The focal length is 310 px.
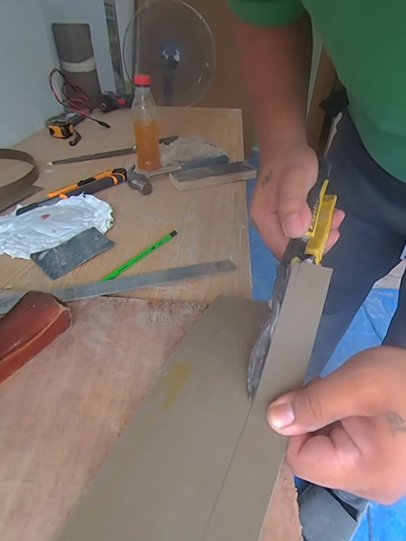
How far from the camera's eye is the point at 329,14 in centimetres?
23.3

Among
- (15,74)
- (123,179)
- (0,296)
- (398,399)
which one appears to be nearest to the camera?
(398,399)

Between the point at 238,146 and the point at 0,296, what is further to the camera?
the point at 238,146

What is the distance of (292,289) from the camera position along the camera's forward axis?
0.235 metres

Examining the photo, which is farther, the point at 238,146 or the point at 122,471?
the point at 238,146

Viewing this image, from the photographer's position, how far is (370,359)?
0.183 m

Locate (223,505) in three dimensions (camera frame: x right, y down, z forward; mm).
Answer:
(12, 135, 177)

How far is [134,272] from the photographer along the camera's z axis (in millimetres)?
401

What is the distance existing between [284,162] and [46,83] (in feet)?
2.932

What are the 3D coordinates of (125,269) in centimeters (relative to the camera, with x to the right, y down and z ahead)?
(-10.2, -0.2, 40.3)

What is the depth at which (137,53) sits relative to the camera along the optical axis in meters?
2.047

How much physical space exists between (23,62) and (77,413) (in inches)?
33.60

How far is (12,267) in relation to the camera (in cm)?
40.9

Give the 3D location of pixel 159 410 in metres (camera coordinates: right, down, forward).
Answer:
(-0.032, 0.103, 0.226)

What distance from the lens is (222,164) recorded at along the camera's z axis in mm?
668

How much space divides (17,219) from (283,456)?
0.488m

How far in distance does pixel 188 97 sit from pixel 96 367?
5.276 ft

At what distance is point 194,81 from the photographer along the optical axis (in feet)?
5.106

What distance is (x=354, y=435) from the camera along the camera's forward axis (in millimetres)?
173

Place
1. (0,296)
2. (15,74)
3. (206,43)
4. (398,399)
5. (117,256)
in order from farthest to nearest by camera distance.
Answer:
(206,43), (15,74), (117,256), (0,296), (398,399)

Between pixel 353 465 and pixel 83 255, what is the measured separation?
377 millimetres

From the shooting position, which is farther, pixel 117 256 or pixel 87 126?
pixel 87 126

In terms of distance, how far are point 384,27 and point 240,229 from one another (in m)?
0.314
